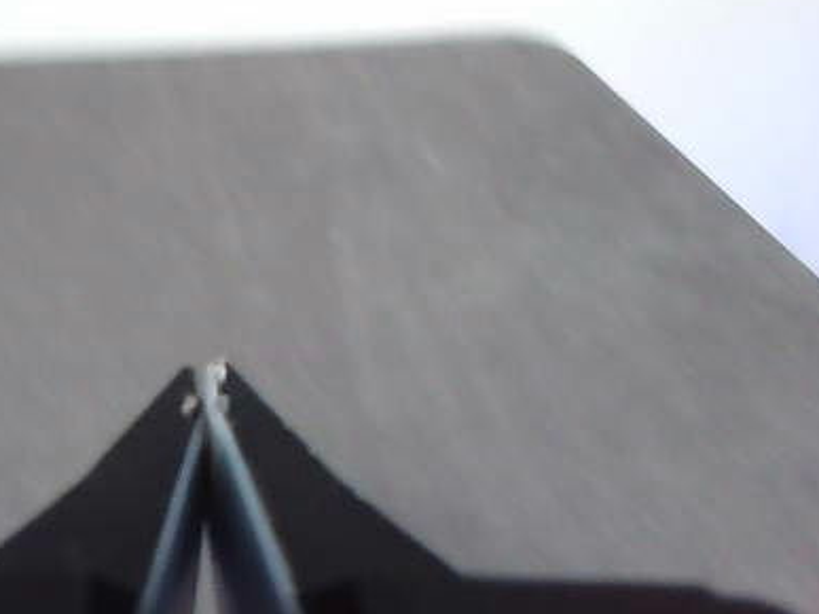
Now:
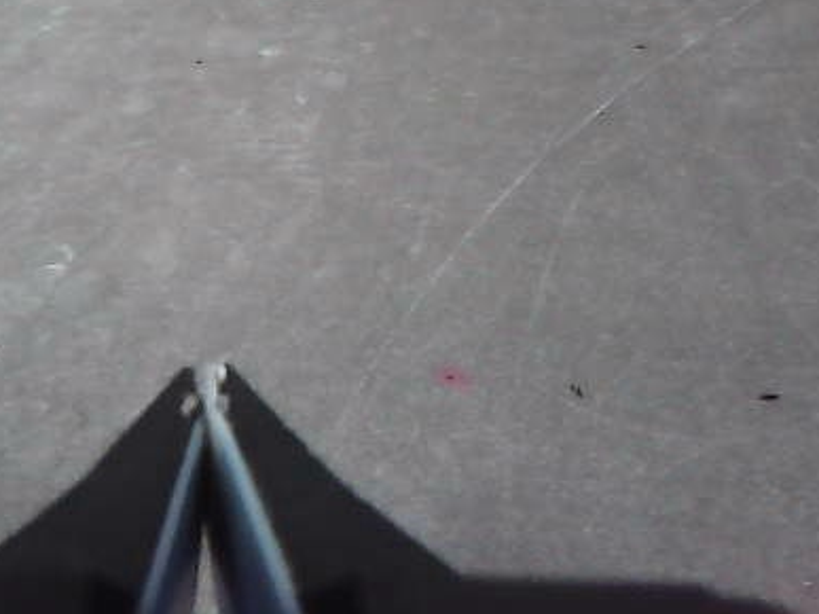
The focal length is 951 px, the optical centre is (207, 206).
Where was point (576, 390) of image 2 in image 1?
hidden
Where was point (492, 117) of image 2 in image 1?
[89, 319]
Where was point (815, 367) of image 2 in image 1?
hidden
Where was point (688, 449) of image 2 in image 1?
out of view
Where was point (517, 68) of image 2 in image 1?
[109, 263]
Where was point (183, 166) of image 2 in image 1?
out of view
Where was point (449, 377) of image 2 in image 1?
hidden
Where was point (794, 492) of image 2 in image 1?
out of view
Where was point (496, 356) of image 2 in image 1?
hidden
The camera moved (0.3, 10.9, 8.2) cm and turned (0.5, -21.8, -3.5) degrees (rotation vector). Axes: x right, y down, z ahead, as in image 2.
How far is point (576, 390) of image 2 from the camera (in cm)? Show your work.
Same point in image 1: hidden, so can't triangulate
Depth by eye ≈ 28.8 cm
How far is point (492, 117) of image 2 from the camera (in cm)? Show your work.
Same point in image 1: (89, 319)
Lens distortion: small
With the camera's turn undone = (89, 319) rotated by (-0.5, 21.8, 3.5) degrees = (450, 334)
Shift in y = 334 − 117 = 217 px
Pixels from centre = 334 − 206 = 128 px
Depth = (focal length × move down − pixels from centre × move ahead) ÷ shift = (951 × 10.9 − 128 × 8.2) ÷ 217 = (10365.9 − 1049.6) ÷ 217 = 9316.3 ÷ 217 = 42.9 cm
